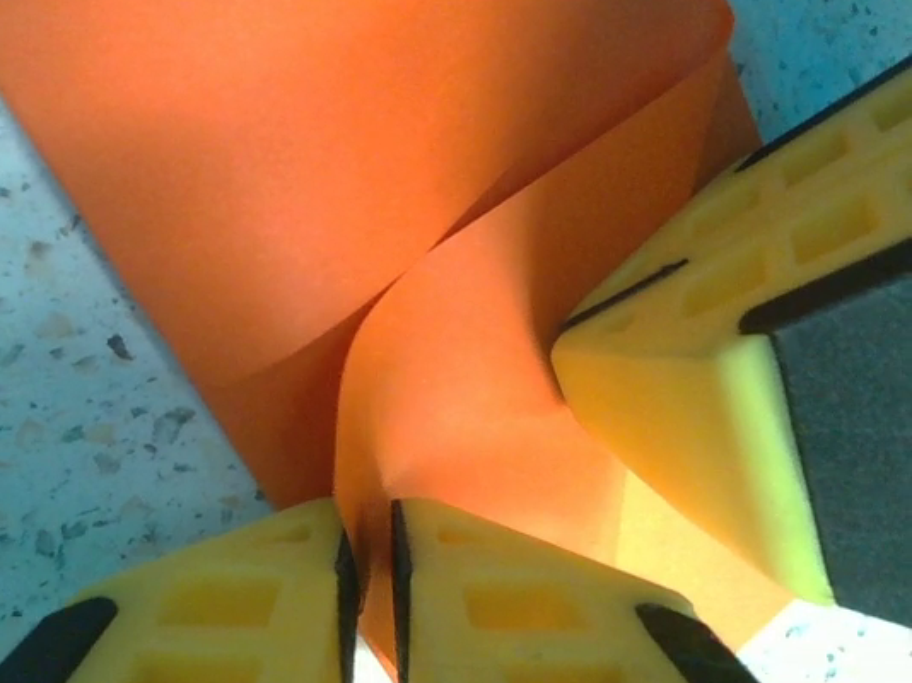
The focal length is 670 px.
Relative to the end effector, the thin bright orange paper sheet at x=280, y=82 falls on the left.
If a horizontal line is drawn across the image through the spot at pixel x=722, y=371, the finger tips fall below it.
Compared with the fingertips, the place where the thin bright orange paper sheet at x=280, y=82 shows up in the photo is higher.
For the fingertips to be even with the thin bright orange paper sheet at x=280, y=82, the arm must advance 0.8 in.
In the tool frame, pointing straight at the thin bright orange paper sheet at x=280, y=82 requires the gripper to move up.
